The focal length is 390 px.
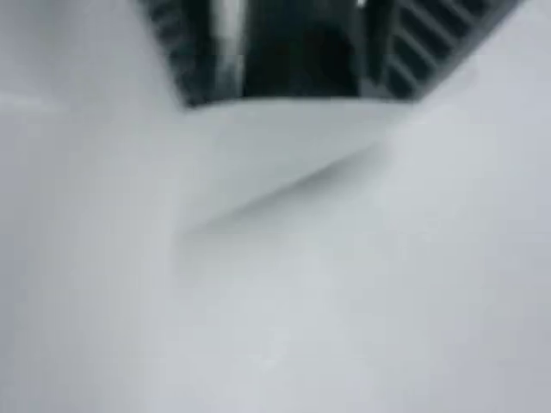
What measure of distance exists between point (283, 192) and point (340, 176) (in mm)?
18

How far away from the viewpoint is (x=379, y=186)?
0.384 ft

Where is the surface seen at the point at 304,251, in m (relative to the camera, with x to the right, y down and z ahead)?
(0.007, 0.016, 0.135)

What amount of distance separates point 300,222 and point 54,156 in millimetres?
81

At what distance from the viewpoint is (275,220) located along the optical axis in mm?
128

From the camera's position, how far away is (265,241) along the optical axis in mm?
134

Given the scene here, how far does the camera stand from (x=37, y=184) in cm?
13.0

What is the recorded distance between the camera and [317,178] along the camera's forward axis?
0.387ft

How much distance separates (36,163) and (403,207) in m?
0.117

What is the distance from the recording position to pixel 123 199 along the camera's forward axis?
13.0 centimetres

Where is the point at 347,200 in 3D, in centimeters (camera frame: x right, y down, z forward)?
(1.9, -0.2, 12.1)

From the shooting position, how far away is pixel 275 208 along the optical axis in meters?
0.126

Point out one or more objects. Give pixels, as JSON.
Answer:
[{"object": "sheet", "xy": [284, 184]}]

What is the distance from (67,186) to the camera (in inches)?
5.08
